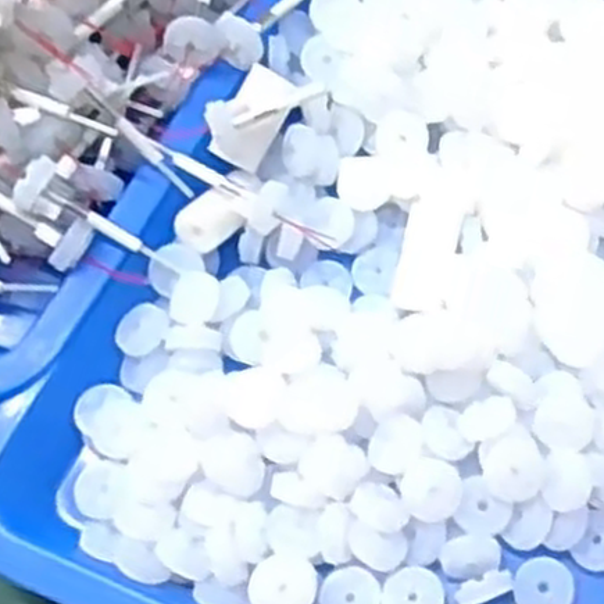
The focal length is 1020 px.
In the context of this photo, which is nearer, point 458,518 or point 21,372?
point 458,518

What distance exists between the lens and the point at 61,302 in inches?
15.50

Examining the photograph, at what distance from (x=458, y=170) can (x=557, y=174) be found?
39mm

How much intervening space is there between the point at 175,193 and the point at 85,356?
0.234 feet

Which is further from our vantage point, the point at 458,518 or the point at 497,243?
the point at 497,243

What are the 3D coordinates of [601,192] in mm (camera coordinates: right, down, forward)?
(113, -42, 375)

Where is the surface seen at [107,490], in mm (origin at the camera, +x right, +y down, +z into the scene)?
(-67, 66, 372)

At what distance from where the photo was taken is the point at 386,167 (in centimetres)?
40.9

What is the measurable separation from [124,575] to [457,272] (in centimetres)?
15.9

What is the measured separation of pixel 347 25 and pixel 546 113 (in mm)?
94

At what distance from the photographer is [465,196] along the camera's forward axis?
392mm

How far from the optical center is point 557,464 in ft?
1.122

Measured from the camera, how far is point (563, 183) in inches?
15.02

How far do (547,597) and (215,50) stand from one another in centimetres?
24.4

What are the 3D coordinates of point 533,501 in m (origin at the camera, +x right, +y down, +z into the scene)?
(0.080, 0.069, 0.345)

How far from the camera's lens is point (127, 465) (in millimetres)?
372

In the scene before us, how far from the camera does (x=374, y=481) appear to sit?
353 mm

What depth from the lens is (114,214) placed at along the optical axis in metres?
0.406

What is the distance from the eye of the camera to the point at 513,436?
347mm

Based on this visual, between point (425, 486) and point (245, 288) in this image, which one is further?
point (245, 288)

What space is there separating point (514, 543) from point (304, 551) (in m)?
0.072
